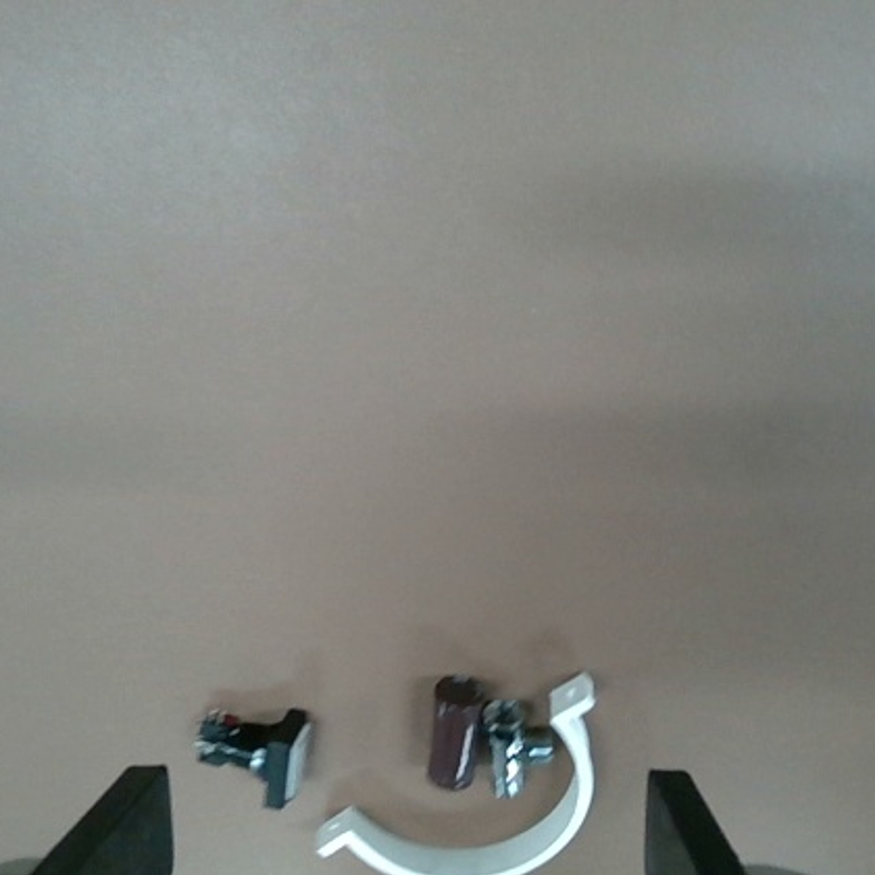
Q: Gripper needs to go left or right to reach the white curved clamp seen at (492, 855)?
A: Right.
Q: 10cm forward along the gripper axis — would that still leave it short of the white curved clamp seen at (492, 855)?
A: Yep.
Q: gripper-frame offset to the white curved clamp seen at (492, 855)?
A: 3.1cm to the right, 18.7cm down and 33.1cm forward.
